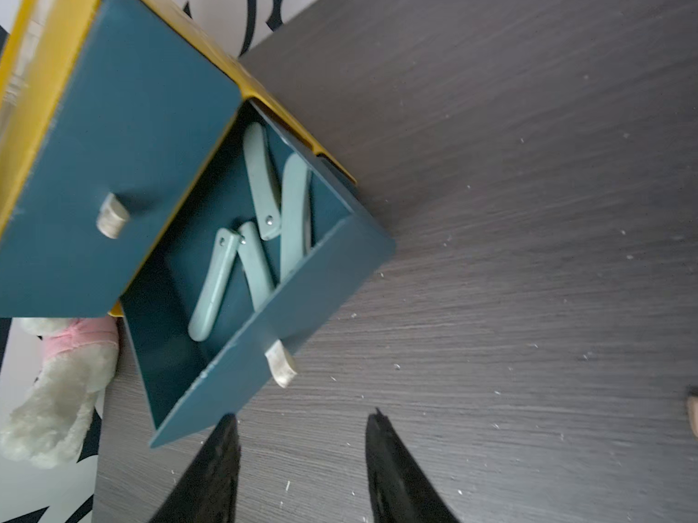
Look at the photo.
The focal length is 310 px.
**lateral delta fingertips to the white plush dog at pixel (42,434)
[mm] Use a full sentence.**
With respect to the gripper tips, the lateral displacement of the white plush dog at pixel (42,434) is 317mm left.

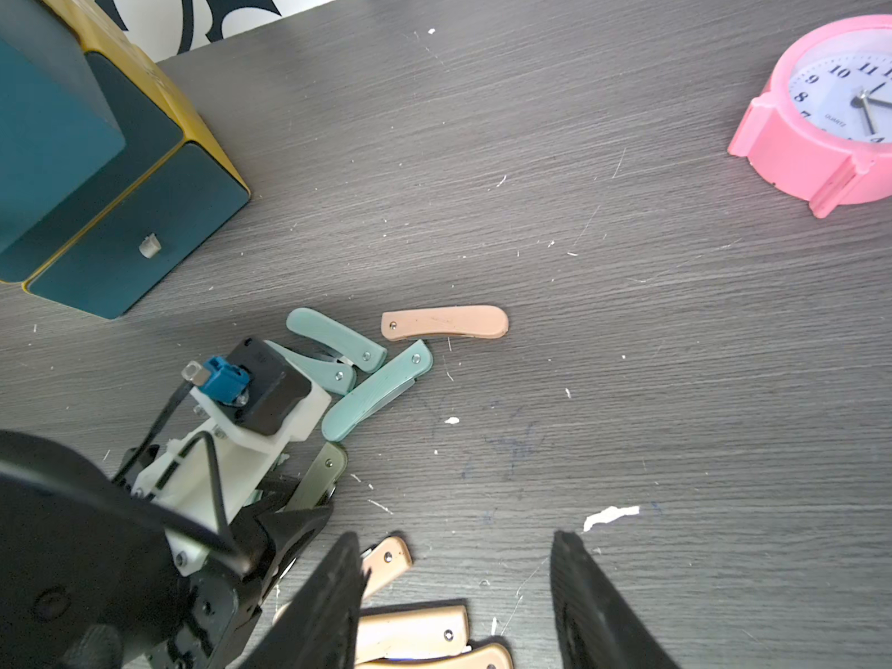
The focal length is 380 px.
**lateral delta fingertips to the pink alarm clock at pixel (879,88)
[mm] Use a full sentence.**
With respect to the gripper tips, the lateral displacement of the pink alarm clock at pixel (879,88) is 240mm right.

